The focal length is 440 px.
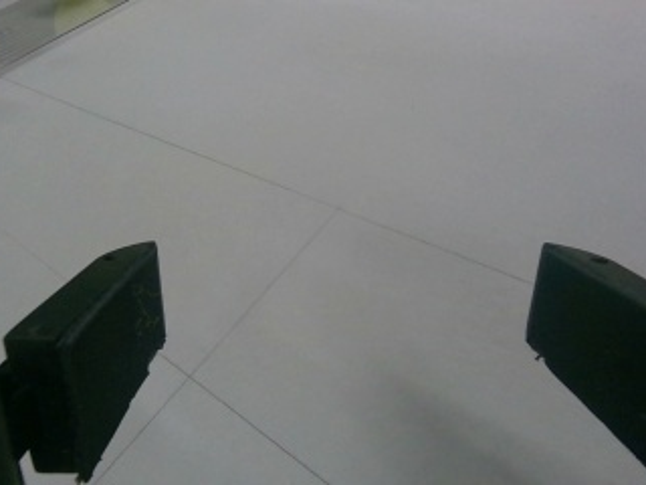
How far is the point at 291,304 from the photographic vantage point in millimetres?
168

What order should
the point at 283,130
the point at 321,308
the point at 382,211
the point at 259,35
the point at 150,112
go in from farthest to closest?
the point at 259,35 → the point at 150,112 → the point at 283,130 → the point at 382,211 → the point at 321,308

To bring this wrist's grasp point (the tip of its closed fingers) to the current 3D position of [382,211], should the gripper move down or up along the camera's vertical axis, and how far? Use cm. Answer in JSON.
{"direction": "up", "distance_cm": 2.0}

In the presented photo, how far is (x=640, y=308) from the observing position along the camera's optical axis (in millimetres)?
70

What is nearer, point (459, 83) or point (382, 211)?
point (382, 211)

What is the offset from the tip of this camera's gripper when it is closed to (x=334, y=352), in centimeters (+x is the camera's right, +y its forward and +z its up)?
(0.0, 4.0, -3.2)

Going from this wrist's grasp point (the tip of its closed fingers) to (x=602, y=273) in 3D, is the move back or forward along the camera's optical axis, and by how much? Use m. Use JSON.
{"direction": "back", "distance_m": 0.033}

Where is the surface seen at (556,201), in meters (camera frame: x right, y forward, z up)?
(0.097, 0.187, 0.017)

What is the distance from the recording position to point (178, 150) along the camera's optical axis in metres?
0.245

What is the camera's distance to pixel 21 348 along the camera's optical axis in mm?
59

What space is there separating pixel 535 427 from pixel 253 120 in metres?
0.206

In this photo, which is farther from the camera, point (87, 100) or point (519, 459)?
point (87, 100)

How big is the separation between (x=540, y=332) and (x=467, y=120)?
16.2cm

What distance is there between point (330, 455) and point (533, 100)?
0.205 meters

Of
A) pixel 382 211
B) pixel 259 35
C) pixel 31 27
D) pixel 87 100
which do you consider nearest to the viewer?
pixel 382 211

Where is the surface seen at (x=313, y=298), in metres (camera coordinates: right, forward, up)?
(-0.004, 0.169, -0.021)

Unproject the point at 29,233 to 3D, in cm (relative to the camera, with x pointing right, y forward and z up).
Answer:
(-14.9, 21.4, 0.5)

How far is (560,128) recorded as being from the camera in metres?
0.218

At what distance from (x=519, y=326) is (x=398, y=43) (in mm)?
217

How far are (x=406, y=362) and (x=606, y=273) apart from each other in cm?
7.9

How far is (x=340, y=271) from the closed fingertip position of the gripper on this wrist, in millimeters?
63

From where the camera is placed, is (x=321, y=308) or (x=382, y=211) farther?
(x=382, y=211)

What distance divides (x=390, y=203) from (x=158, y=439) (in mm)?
130

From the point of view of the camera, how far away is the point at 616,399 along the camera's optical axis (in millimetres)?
76

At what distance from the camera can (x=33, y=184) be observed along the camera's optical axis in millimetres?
241

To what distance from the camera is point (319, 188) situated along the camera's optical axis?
0.686 ft

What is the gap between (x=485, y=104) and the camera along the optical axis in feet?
0.783
